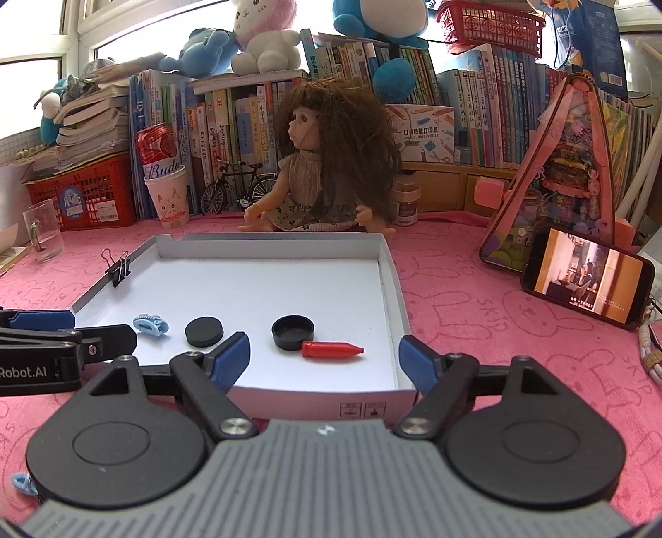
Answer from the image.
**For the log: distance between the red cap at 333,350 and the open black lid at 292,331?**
4.0 centimeters

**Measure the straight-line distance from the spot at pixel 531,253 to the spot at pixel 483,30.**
42.5 centimeters

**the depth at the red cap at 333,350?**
22.2 centimeters

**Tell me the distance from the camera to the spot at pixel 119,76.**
43.1 centimeters

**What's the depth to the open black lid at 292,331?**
24.4 centimeters

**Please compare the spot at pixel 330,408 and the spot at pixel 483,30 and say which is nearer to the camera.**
the spot at pixel 330,408

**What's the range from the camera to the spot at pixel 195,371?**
7.8 centimeters

